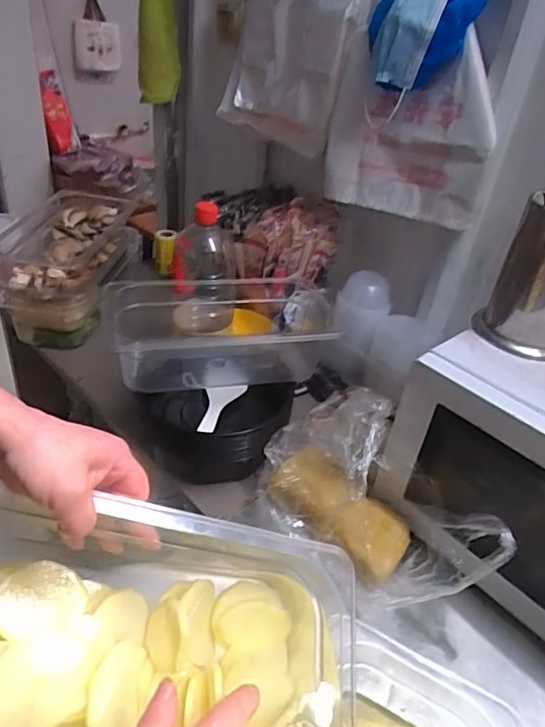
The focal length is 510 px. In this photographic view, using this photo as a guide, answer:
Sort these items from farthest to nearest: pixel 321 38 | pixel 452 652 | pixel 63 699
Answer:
pixel 321 38 > pixel 452 652 > pixel 63 699

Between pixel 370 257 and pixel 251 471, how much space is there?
0.505 m

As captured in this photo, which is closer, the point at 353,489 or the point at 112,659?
the point at 112,659

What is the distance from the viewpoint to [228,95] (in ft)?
3.475

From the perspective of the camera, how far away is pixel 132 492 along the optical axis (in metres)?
0.371

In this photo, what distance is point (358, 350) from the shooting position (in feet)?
2.910

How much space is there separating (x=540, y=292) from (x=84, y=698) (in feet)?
1.989

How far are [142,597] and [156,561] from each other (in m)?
0.029

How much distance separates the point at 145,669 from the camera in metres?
0.386

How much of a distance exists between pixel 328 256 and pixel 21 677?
83.8cm

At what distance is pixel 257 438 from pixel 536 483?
374 mm

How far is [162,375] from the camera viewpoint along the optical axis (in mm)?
742

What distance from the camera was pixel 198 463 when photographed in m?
0.706

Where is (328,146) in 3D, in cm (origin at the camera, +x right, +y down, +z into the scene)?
(10.6, -41.0, 95.3)

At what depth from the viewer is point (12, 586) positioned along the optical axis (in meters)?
0.383

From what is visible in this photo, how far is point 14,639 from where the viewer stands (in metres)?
0.368

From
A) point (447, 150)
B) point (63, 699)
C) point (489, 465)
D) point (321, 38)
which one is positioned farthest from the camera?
point (321, 38)

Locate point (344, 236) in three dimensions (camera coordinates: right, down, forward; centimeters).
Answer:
(14.3, -25.6, 102.2)

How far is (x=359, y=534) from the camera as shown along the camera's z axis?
2.051ft

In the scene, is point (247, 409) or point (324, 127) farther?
point (324, 127)

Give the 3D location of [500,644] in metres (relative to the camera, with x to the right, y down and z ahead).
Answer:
(0.254, 0.314, 0.602)

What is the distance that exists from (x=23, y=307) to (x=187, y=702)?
27.55 inches

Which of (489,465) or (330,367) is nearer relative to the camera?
(489,465)
